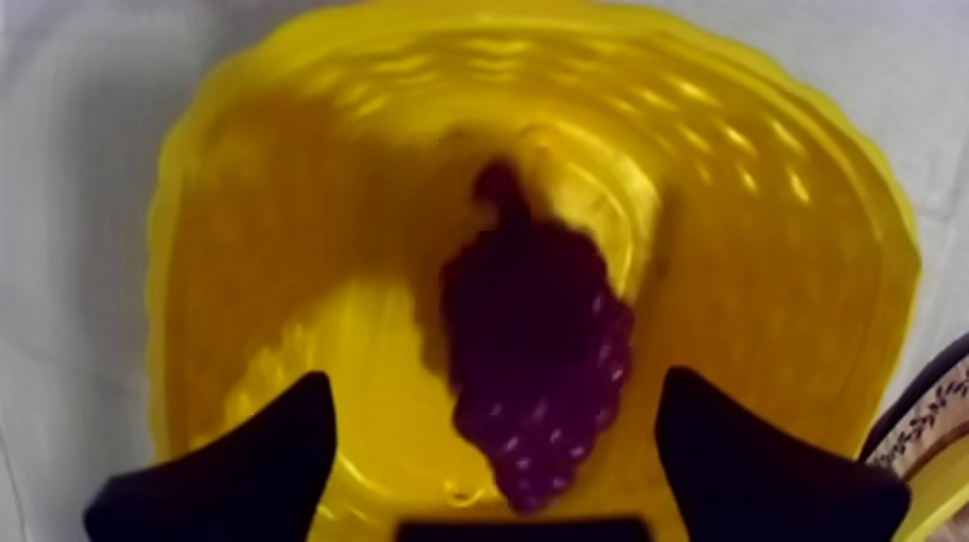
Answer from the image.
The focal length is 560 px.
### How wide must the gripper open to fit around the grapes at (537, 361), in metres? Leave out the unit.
0.064

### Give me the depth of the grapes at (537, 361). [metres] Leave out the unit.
0.182

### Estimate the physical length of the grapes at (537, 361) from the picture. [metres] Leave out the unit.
0.119

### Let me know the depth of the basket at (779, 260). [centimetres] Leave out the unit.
16.5

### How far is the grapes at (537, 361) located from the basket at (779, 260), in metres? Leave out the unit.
0.088

